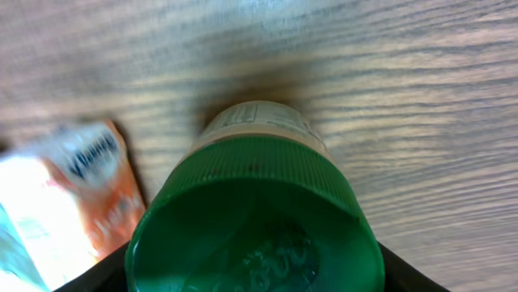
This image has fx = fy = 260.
Question: Should the robot shift its gripper right or left to make more space between the gripper and the packet located at (x=73, y=208)?
Answer: right

Question: In the photo, does the round labelled container located at (x=257, y=158) lie right or left of the packet located at (x=73, y=208)?
Answer: right

Question: Up or down in the image: which way must the packet located at (x=73, y=208) move to reach the round labelled container located at (x=257, y=158)?
Answer: up

Question: Destination is the round labelled container located at (x=257, y=158). Moving the packet located at (x=73, y=208) there: closer to the camera or farther from the camera?
Answer: closer

